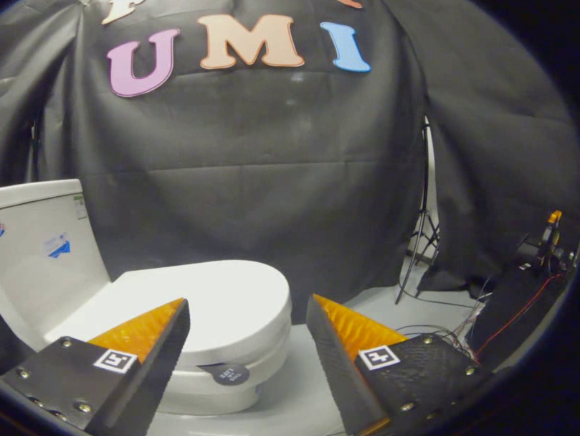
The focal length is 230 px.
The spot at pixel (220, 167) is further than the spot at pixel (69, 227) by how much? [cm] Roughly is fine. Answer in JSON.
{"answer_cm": 36}

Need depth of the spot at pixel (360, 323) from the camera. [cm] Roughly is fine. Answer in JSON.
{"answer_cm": 11}

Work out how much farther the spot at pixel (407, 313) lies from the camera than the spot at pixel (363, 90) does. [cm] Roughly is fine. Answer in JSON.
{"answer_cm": 18}

